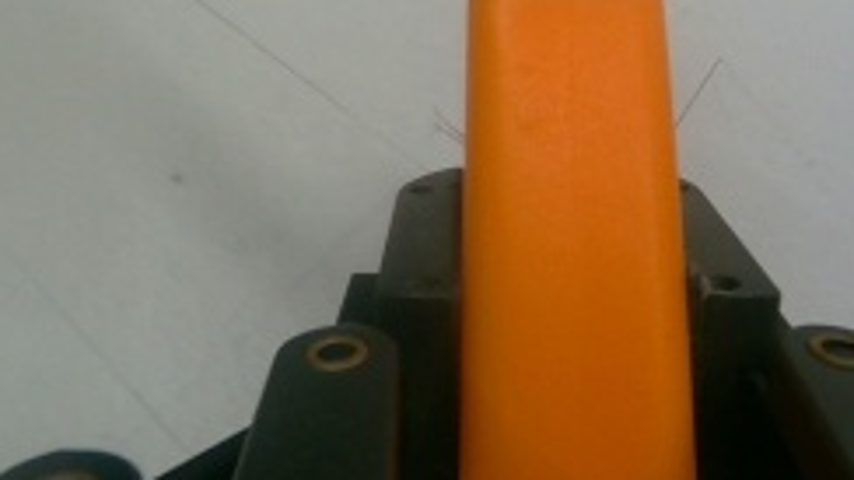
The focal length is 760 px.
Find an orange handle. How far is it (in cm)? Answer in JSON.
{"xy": [575, 383], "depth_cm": 7.2}
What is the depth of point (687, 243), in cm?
8.6
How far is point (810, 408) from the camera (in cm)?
6.5
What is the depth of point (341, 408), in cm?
6.4
